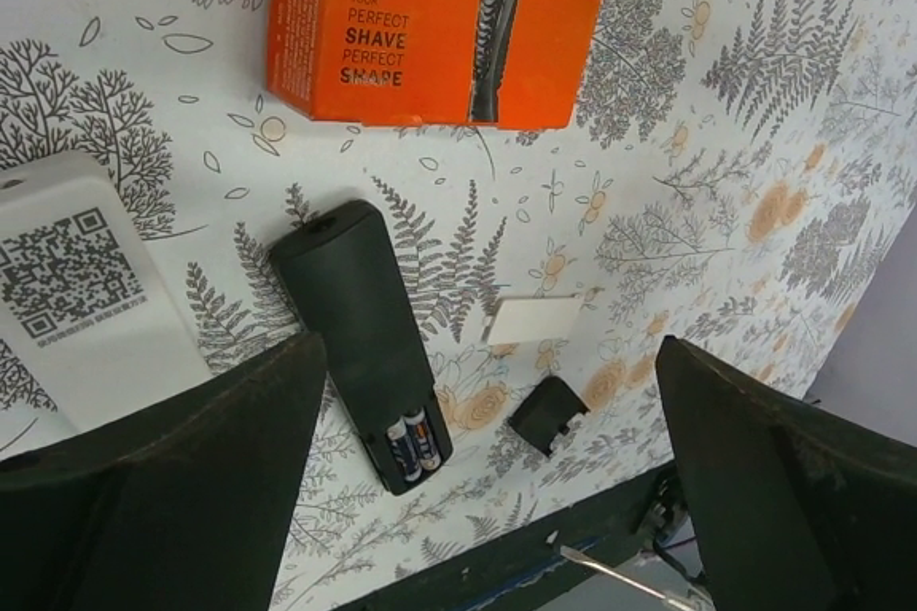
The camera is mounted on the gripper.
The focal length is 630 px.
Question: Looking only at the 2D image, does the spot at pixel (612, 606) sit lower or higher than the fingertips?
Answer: lower

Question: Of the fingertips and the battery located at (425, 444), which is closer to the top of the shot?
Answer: the fingertips

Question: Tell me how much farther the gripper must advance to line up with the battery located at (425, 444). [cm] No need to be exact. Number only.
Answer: 4

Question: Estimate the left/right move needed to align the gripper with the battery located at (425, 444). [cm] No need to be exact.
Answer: left 3

